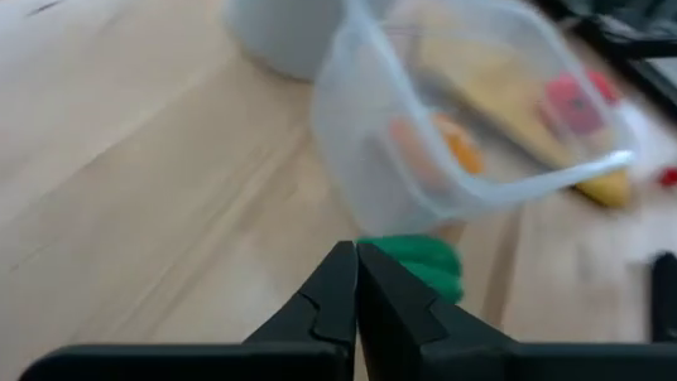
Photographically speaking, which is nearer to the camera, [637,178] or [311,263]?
[311,263]

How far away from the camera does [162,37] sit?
229 millimetres

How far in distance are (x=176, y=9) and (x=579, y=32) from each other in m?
0.565

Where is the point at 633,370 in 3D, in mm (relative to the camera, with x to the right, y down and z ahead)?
(26, 16, 36)

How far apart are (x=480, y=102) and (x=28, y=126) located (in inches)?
11.96

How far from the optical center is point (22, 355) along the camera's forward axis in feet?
0.444

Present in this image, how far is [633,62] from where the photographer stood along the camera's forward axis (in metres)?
0.589

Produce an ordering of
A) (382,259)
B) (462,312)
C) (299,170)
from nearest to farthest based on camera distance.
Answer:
(462,312) → (382,259) → (299,170)

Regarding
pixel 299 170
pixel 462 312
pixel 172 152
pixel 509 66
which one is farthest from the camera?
pixel 509 66

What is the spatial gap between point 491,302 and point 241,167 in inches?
6.70

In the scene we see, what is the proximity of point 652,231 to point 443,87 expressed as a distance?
255mm

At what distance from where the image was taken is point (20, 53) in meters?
0.185

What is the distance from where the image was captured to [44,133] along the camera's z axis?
17.3 centimetres

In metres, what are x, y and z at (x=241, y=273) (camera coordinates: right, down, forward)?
(-0.044, 0.038, 0.186)

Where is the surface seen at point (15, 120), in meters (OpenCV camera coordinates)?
(-0.139, -0.030, 0.170)

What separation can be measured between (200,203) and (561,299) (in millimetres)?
248

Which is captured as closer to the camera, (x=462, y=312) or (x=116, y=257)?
(x=462, y=312)

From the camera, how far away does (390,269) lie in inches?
3.47

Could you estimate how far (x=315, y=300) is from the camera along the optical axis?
71 mm

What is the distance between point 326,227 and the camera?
0.221m

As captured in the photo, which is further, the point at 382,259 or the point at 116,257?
the point at 116,257

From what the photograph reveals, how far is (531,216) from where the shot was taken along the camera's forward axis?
0.317m

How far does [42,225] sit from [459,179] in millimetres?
169
